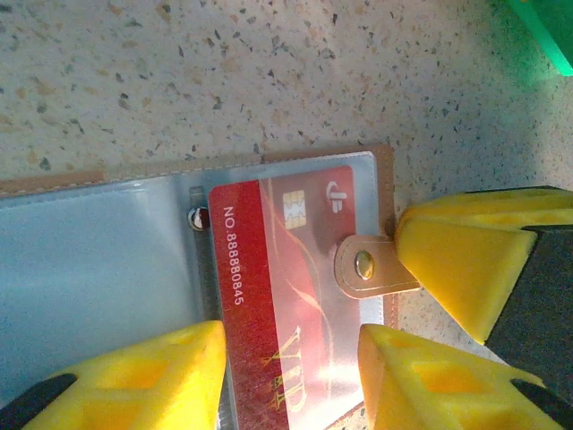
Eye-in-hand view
Tell me the distance between the camera and the red credit card @ column 286, row 269. Answer in centimetres. Reply in plain English. -> It's roughly 10.5cm from the lens.
Tell me the distance between the camera and the point at column 72, row 377. Answer in centimetres. Reply in plain English. -> It's roughly 6.3cm from the lens.
Tell me the distance between the camera and the point at column 115, row 116. Answer in centimetres. Reply in plain English. -> It's roughly 8.3cm from the lens.
Tell me the distance between the camera and the point at column 72, row 106. Answer in centimetres. Reply in plain English. -> It's roughly 7.8cm from the lens.
Tell me the distance between the camera and the point at column 334, row 65. Answer in centimetres. Reply in plain English. -> It's roughly 11.8cm from the lens.
Tell me the distance between the camera and the point at column 115, row 333. Answer in centimetres. Reply in plain English. -> It's roughly 8.2cm from the lens.
I need to know if the point at column 472, row 101 is closer than 10cm to the camera. Yes or no? -> No.
